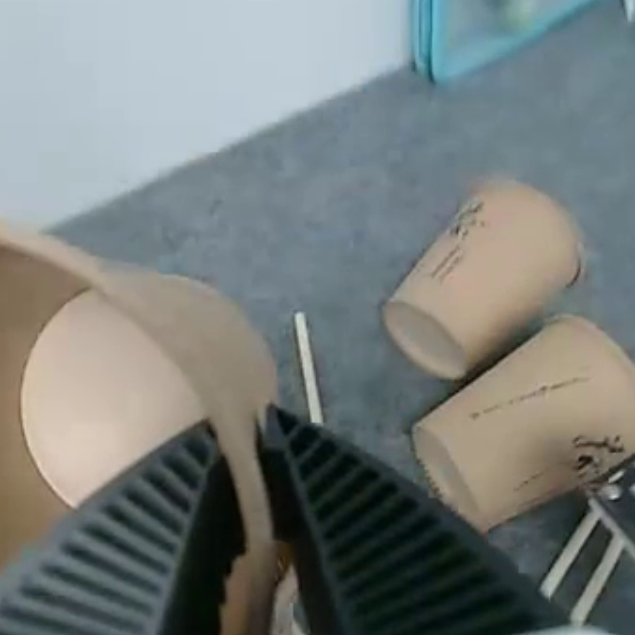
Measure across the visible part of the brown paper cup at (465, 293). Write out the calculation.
Physical span ≈ 10.0 cm
Endpoints: (406, 353), (556, 203)
Apparent span = sqrt((556 - 406)^2 + (353 - 203)^2) = 212 px
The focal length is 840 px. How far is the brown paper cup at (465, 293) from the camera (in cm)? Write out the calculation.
Depth = focal length * physical span / apparent span = 840 * 10.0 / 212 = 39.6 cm
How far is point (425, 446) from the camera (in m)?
0.362
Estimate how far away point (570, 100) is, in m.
0.518
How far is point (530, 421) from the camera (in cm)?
33.9
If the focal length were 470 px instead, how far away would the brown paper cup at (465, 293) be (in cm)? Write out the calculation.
Depth = focal length * physical span / apparent span = 470 * 10.0 / 212 = 22.2 cm
